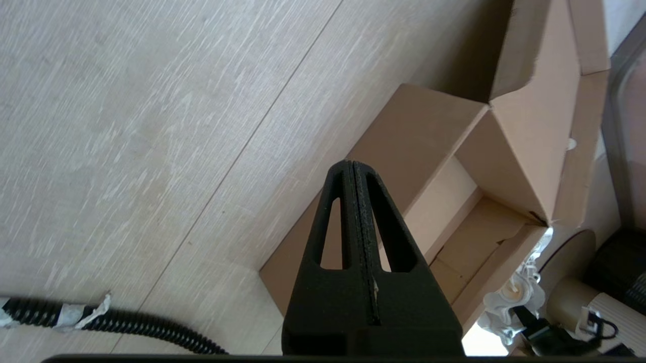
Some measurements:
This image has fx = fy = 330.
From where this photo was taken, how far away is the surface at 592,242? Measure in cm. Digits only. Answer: 96.7
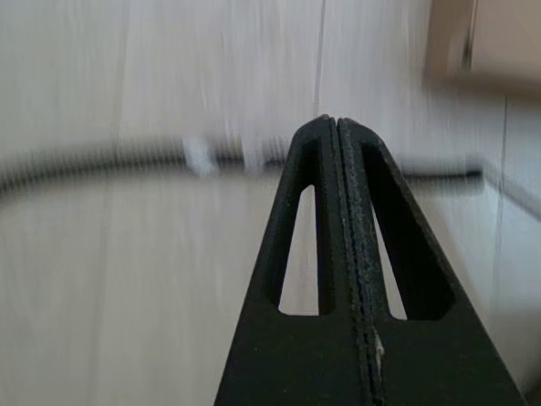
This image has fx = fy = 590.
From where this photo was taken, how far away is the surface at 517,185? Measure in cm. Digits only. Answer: 64.0
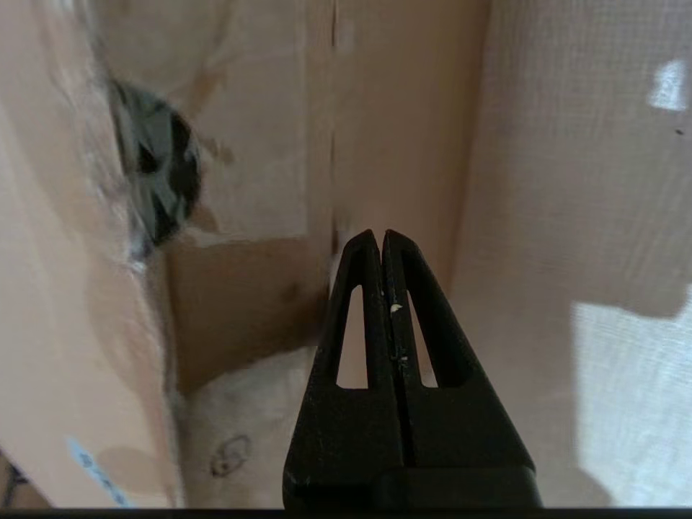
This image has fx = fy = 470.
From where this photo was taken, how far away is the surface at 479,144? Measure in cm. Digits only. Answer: 19.0
